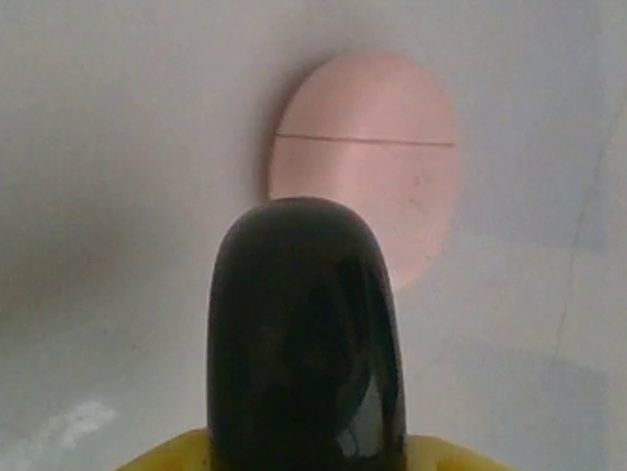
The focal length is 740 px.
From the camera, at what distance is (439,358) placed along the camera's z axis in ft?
0.679

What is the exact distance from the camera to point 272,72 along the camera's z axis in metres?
0.140

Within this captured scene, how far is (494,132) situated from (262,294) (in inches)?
6.13

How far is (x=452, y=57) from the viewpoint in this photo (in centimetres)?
18.9

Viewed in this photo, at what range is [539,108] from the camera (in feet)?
0.765

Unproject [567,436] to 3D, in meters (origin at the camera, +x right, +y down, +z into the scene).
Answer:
(0.101, 0.079, 0.297)

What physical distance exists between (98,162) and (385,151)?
53mm

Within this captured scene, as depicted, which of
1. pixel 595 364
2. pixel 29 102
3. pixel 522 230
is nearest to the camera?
pixel 29 102

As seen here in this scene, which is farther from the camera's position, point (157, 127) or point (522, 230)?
point (522, 230)

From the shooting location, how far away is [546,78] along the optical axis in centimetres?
23.5

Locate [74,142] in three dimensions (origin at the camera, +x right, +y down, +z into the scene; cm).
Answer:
(-3.6, -1.4, 11.1)

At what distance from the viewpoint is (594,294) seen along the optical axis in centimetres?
29.8

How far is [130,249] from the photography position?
122 mm

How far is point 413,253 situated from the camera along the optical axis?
153mm

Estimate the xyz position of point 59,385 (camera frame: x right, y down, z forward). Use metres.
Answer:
(-0.039, 0.023, 0.115)

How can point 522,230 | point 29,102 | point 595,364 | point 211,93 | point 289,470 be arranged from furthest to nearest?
point 595,364 → point 522,230 → point 211,93 → point 29,102 → point 289,470

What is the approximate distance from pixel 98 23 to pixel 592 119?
20.9 centimetres

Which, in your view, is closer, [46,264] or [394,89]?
[46,264]

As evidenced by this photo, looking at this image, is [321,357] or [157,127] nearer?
[321,357]

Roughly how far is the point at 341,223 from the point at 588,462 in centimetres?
28.5

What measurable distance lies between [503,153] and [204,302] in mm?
119

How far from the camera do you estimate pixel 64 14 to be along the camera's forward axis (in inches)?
4.17

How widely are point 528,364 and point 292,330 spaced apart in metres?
0.203
